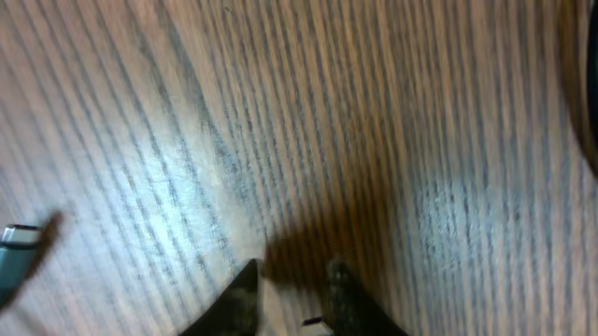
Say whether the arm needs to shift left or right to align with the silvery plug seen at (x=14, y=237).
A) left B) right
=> A) left
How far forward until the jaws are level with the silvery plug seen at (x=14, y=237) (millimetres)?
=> 13 mm.
